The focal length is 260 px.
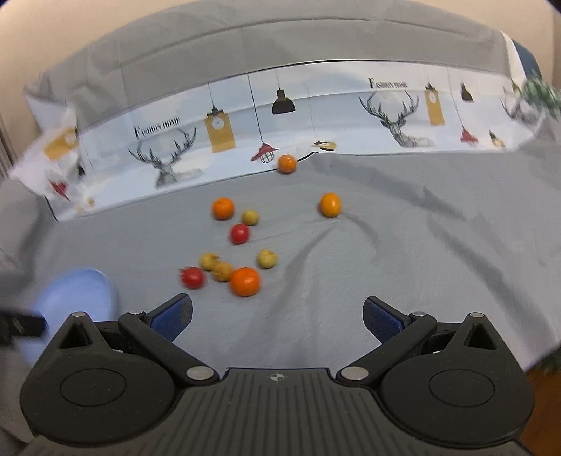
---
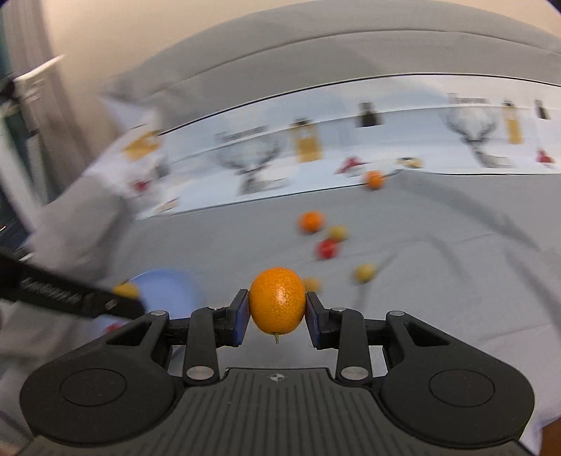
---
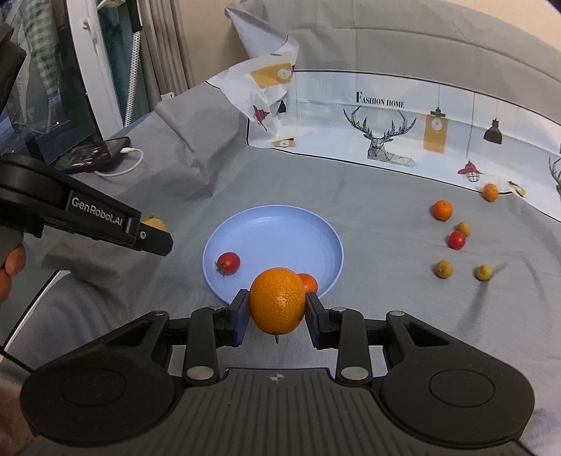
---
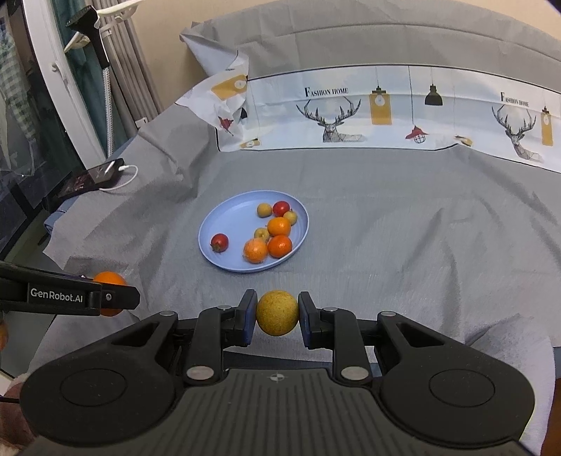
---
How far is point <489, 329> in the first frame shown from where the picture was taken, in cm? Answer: 6.6
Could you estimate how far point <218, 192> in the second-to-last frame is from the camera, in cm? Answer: 52.1
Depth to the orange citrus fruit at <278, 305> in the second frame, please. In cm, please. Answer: 12.5
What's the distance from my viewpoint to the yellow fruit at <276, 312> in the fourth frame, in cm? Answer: 11.8
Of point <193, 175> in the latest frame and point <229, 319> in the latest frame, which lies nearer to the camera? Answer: point <229, 319> in the latest frame
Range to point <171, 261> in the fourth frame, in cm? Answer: 46.5
